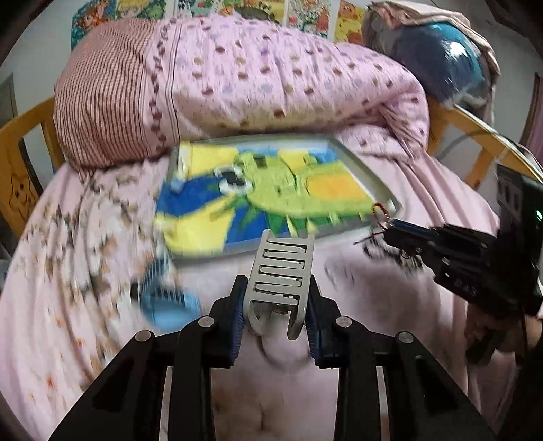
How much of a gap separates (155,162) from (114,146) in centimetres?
9.7

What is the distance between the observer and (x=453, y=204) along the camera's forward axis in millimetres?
354

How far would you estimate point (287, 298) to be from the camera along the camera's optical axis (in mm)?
96

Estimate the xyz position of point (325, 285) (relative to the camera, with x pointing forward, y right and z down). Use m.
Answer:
(0.234, 0.062, 0.075)

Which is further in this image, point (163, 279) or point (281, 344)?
point (163, 279)

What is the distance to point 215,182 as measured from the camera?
0.347m

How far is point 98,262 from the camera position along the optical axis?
0.677 ft

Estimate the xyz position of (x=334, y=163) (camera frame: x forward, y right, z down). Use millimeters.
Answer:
(432, 135, -124)

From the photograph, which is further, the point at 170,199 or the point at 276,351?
the point at 170,199

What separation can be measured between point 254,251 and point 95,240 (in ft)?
0.778

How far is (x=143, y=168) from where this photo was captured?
0.361m

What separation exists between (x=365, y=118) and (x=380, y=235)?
34.8cm

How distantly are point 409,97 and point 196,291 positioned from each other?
1.933ft

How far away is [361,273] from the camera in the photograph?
249 mm

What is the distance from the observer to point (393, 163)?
18.35 inches

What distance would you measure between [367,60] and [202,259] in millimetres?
510

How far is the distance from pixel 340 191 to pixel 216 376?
33.6 centimetres

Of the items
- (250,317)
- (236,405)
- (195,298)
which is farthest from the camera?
(195,298)

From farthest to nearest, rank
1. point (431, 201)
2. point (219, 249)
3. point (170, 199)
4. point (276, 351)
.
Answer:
point (431, 201)
point (170, 199)
point (219, 249)
point (276, 351)

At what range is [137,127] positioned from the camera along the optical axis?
0.298 meters

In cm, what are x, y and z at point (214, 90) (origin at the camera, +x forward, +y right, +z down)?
(30.6, -9.8, -22.3)

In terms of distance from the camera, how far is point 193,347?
60 millimetres

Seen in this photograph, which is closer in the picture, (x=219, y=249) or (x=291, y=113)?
(x=219, y=249)
